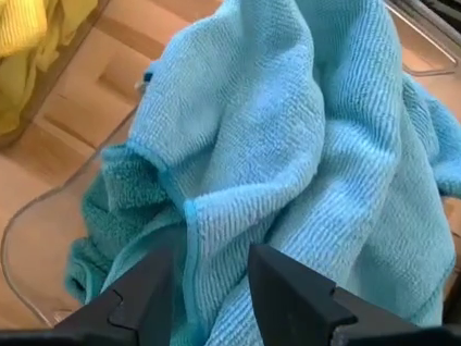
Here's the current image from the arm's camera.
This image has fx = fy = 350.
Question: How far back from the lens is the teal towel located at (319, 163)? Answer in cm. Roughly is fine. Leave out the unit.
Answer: 15

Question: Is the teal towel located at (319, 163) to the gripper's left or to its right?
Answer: right

